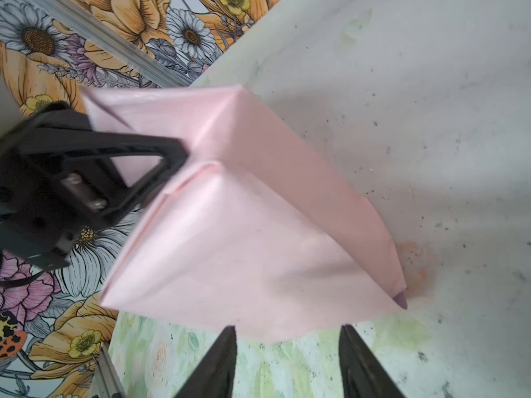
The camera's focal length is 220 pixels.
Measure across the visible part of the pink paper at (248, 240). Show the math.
True size ~ 16.0 cm
Endpoints: (236, 86), (257, 340)
Size in the image = sqrt((257 - 236)**2 + (340 - 86)**2) = 255 px
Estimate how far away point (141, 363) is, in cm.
40.2
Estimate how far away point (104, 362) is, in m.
0.542
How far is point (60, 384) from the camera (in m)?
0.527
